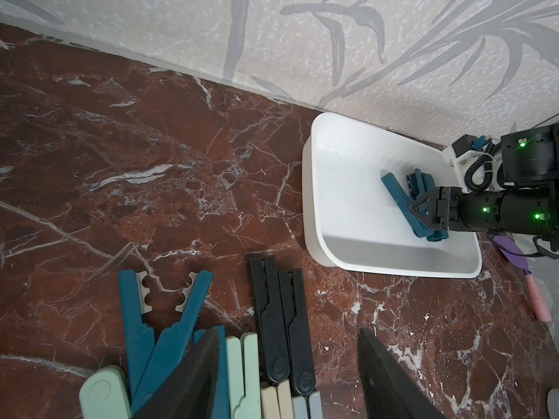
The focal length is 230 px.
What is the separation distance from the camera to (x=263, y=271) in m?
0.324

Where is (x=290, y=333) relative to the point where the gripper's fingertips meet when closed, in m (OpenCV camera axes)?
(0.011, 0.100, 0.207)

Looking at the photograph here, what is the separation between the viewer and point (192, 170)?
0.353m

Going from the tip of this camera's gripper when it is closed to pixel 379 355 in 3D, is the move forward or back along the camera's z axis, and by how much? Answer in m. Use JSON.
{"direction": "back", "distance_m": 0.020}

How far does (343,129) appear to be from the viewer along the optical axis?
0.431 m

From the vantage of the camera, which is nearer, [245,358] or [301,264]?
[245,358]

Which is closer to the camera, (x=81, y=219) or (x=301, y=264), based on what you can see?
(x=81, y=219)

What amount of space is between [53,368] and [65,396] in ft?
0.091

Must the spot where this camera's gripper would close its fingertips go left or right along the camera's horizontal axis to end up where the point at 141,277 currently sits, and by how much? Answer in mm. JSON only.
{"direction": "left", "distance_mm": 161}

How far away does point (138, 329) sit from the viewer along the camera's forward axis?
25.1 cm

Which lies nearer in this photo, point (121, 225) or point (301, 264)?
point (121, 225)

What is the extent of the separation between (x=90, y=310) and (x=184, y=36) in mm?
388

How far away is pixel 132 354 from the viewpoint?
24.3 centimetres

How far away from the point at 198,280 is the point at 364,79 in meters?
0.463

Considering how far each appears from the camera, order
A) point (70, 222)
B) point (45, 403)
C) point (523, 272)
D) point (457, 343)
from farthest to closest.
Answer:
point (523, 272)
point (457, 343)
point (70, 222)
point (45, 403)

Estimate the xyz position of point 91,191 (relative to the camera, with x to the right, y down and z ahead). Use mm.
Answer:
(-231, -21, 298)

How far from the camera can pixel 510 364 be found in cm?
46.0

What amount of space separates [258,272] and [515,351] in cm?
58.7

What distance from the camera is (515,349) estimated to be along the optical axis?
0.480 m

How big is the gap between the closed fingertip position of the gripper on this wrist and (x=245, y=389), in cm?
22.5

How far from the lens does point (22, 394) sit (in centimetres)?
22.5

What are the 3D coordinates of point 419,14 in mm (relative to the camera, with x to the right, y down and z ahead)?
(225, -294, 367)

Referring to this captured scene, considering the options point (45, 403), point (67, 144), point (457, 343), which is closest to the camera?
point (45, 403)

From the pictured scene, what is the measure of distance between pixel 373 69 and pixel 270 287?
426 mm

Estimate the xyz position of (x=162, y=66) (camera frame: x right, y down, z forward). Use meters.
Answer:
(-0.192, -0.220, 0.392)

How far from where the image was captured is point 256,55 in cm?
41.7

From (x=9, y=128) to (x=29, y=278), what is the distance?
0.566 ft
